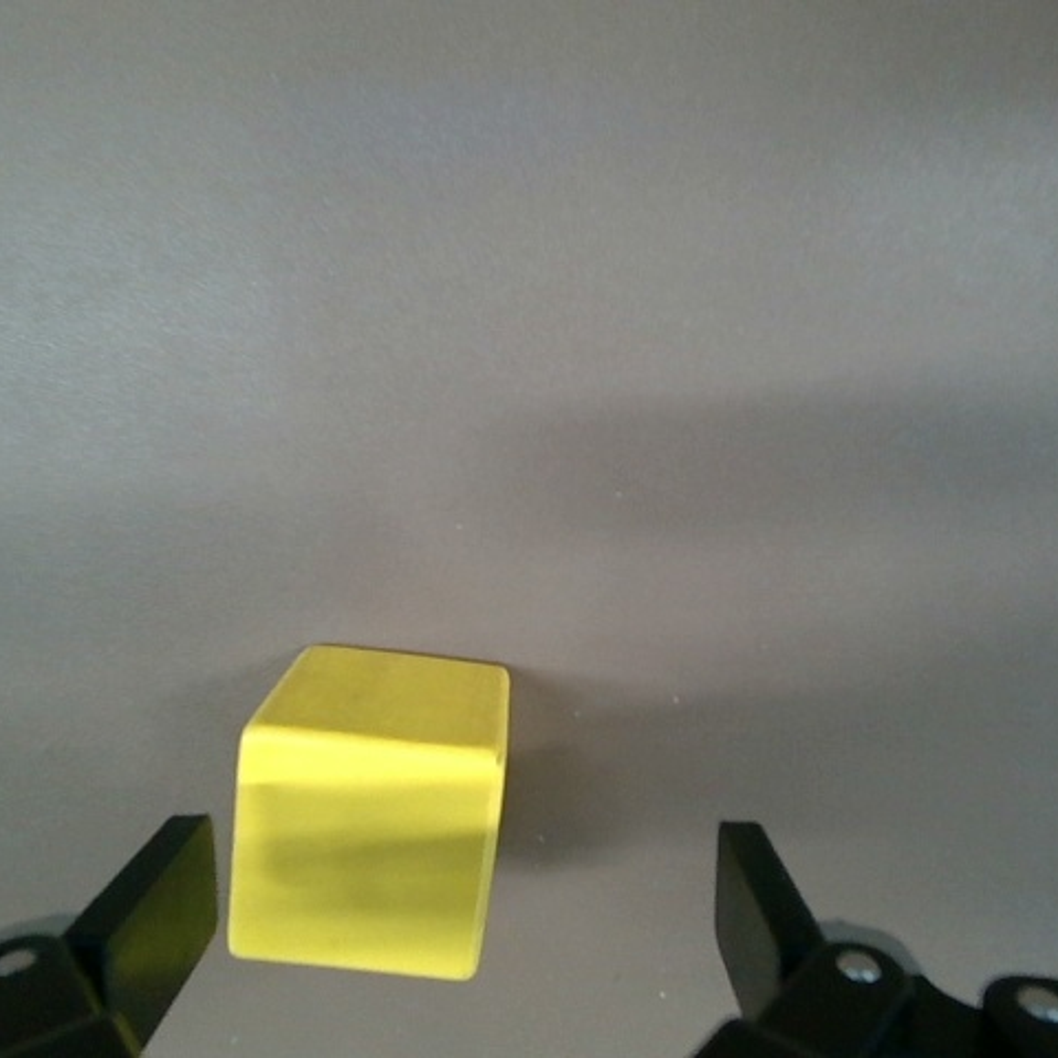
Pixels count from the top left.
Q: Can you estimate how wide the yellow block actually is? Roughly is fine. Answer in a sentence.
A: My estimate is 5 centimetres.
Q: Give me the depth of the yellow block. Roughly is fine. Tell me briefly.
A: About 16 centimetres.
